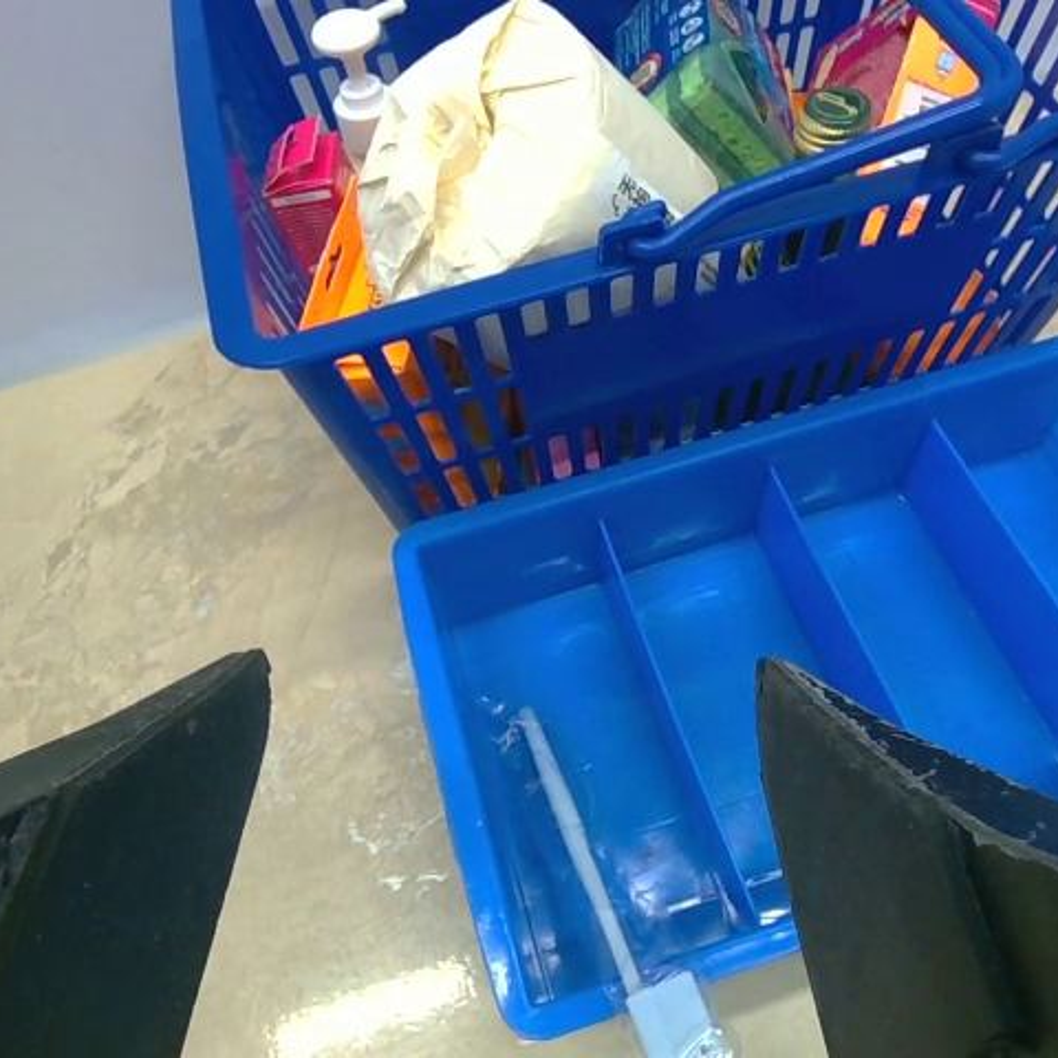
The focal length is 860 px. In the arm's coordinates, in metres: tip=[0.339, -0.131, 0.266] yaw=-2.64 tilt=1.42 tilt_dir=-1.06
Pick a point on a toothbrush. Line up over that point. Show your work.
Toothbrush: at (671, 1019)
Where the gripper would land: (582, 887)
Offset right in the image ≈ 0.027 m
Offset up in the image ≈ -0.043 m
Image right, in the arm's axes = (cos(yaw), sin(yaw)) = (cos(-2.64), sin(-2.64)) = (-0.877, -0.481)
Image up, in the arm's axes = (-sin(yaw), cos(yaw)) = (0.481, -0.877)
Move = offset right × image right + offset up × image up = 0.027 × (-0.877, -0.481) + (-0.043) × (0.481, -0.877) = (-0.044, 0.025) m
Target = tip + move = (0.339, -0.131) + (-0.044, 0.025) = (0.295, -0.106) m
Distance to move = √((-0.044)² + 0.025²) = 0.051 m
Lined up to begin with (within 0.02 m)? 0.051 ≥ 0.02, so no
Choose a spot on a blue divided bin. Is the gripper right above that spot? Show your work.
Blue divided bin: at (995, 549)
Where the gripper would land: (582, 887)
Offset right in the image ≈ 0.187 m
Offset up in the image ≈ 0.141 m
Image right, in the arm's axes = (cos(yaw), sin(yaw)) = (cos(-2.64), sin(-2.64)) = (-0.877, -0.481)
Image up, in the arm's axes = (-sin(yaw), cos(yaw)) = (0.481, -0.877)
Move = offset right × image right + offset up × image up = 0.187 × (-0.877, -0.481) + 0.141 × (0.481, -0.877) = (-0.096, -0.214) m
Target = tip + move = (0.339, -0.131) + (-0.096, -0.214) = (0.243, -0.345) m
Distance to move = √((-0.096)² + (-0.214)²) = 0.235 m
Lined up (within 0.02 m)? 0.235 ≥ 0.02, so no
